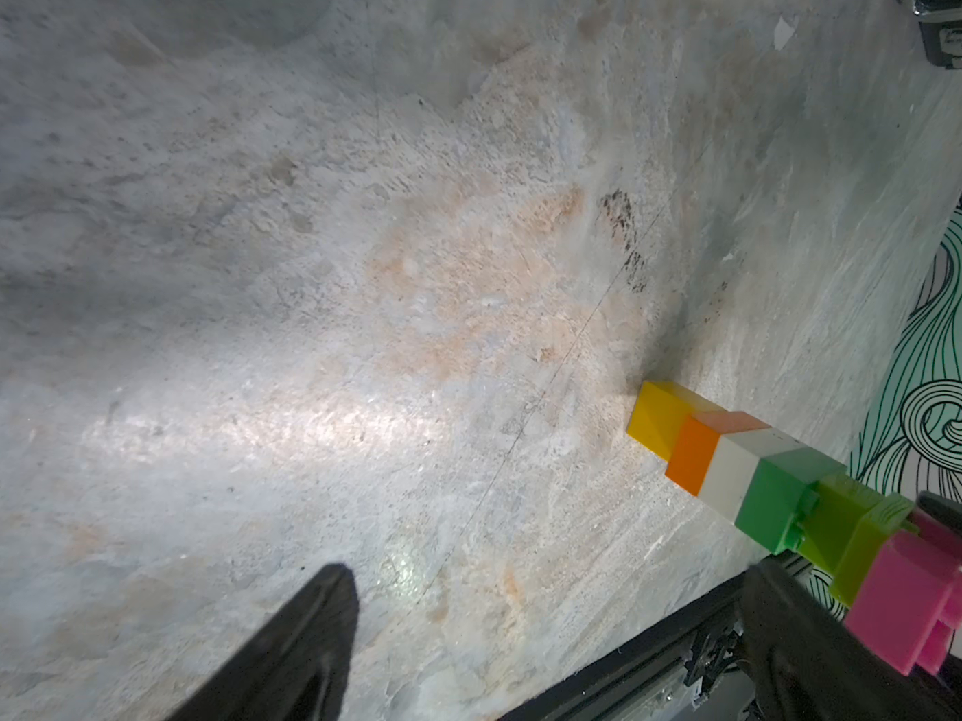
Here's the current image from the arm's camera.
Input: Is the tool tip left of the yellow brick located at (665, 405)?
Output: Yes
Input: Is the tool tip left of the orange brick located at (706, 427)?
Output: Yes
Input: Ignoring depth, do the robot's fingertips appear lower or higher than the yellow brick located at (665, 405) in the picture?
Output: Lower
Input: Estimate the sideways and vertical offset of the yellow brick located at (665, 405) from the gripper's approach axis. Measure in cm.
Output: Right by 6.4cm, then down by 6.7cm
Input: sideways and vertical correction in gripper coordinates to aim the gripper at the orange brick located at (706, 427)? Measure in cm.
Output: Right by 7.6cm, then down by 5.8cm
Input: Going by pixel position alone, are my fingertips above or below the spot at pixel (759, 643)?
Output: Above
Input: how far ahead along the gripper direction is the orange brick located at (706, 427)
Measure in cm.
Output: ~11.6cm
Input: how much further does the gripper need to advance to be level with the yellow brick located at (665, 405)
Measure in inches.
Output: ~5.7in
